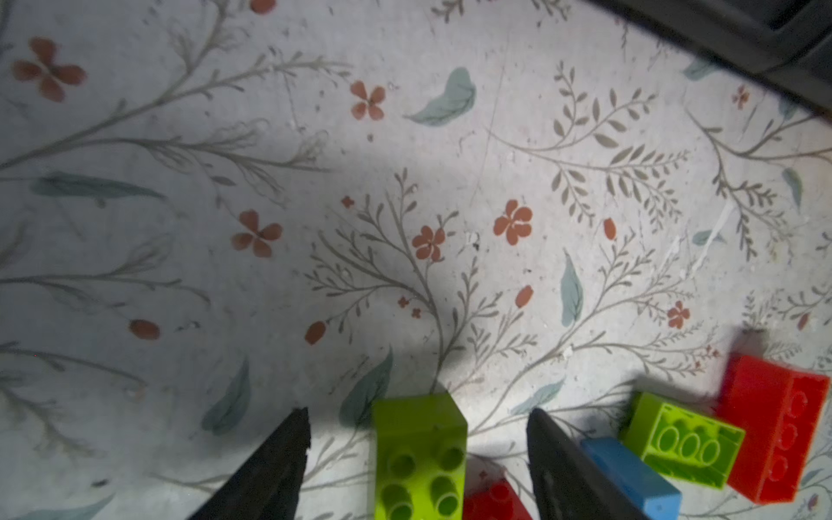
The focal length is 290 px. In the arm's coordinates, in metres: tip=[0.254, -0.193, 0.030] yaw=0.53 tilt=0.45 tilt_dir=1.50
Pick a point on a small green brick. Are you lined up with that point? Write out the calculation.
Small green brick: at (418, 454)
Spot straight below the gripper: (413, 419)
Offset right in the image ≈ 0.001 m
Offset up in the image ≈ -0.009 m
Image right, in the arm's axes = (cos(yaw), sin(yaw)) = (cos(0.53), sin(0.53)) = (0.863, 0.506)
Image up, in the arm's axes = (-sin(yaw), cos(yaw)) = (-0.506, 0.863)
Move = offset right · image right + offset up · image up = 0.001 · (0.863, 0.506) + (-0.009) · (-0.506, 0.863) = (0.005, -0.007) m
New position = tip + move = (0.254, -0.193) + (0.005, -0.007) = (0.259, -0.200) m
Length of the move = √(0.005² + (-0.007)²) = 0.009 m
Lined up (within 0.02 m)? 0.009 < 0.02, so yes
